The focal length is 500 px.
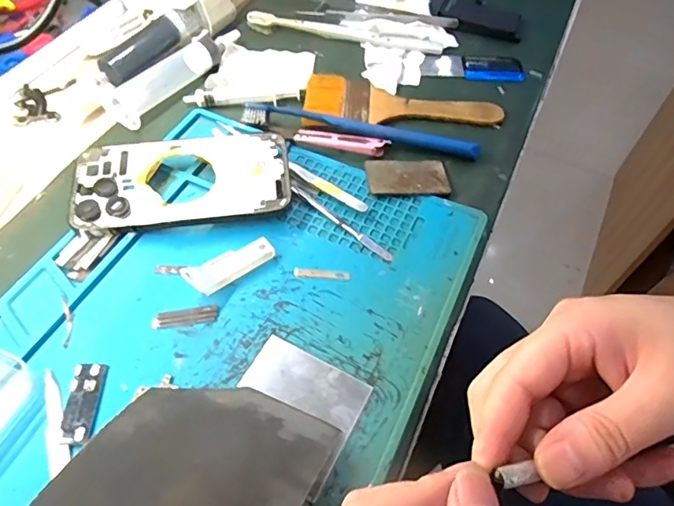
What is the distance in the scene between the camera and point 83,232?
0.333 metres

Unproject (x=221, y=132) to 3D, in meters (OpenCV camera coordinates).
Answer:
(-0.087, -0.091, 0.382)

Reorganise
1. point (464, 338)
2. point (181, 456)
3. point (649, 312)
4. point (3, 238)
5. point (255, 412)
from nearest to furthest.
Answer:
point (649, 312) → point (181, 456) → point (255, 412) → point (3, 238) → point (464, 338)

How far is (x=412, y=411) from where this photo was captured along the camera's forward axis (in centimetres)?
27.8

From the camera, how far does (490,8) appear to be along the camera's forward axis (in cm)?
49.4

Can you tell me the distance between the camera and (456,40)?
475mm

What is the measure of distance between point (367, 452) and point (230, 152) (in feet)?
0.732

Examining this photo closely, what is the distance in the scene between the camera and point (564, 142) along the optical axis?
1524mm

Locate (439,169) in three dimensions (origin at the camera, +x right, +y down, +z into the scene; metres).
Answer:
(0.077, -0.062, 0.379)

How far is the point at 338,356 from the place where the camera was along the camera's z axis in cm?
29.4

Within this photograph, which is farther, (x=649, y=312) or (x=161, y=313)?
(x=161, y=313)

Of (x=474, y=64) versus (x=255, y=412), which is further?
(x=474, y=64)

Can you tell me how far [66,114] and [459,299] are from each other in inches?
13.49

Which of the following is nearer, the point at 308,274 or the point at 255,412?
the point at 255,412

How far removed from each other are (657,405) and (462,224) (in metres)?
0.183

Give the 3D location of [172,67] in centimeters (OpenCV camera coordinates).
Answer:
(-14.0, -15.7, 43.0)

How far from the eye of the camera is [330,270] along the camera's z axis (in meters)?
0.327

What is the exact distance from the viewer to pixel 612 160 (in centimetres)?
145.9

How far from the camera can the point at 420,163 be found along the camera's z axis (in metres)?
0.382

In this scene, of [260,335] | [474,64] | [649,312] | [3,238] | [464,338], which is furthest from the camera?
[464,338]

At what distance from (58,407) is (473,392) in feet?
0.708

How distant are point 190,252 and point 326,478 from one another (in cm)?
16.6

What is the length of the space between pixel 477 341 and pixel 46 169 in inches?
20.29
